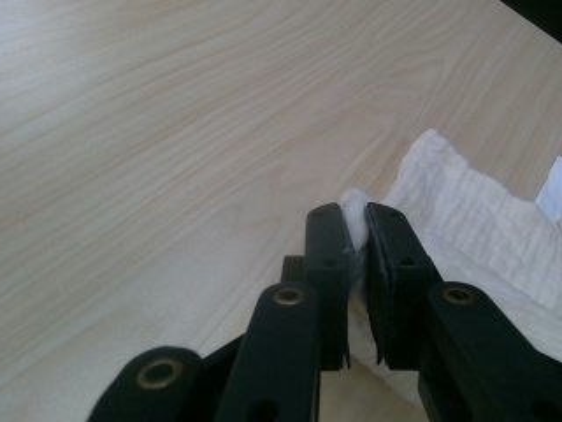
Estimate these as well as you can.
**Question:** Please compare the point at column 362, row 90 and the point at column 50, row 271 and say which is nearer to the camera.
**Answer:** The point at column 50, row 271 is closest.

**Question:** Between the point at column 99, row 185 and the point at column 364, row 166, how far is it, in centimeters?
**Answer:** About 15.6 cm.

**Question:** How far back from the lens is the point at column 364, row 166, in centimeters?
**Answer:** Approximately 24.9 cm.

